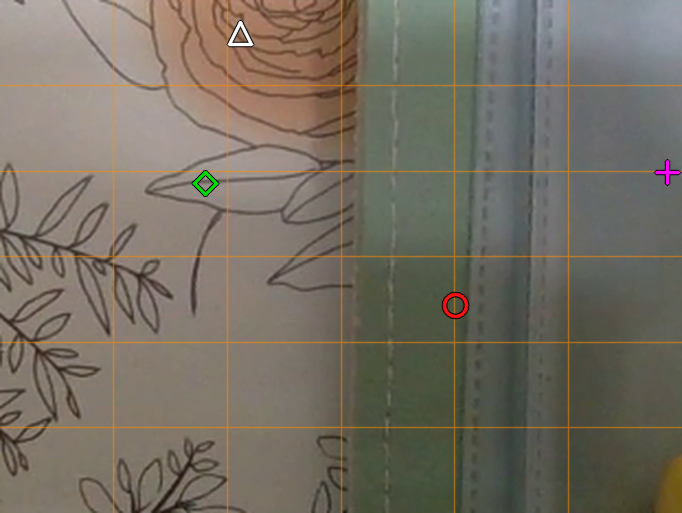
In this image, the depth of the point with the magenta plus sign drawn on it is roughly 9.3 cm.
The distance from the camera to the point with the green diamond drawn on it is 9.7 cm.
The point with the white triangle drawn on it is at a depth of 9.6 cm.
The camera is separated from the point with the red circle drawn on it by 9.4 cm.
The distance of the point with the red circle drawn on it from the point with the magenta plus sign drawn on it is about 2.7 cm.
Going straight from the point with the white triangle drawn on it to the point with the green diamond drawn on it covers 1.8 cm.
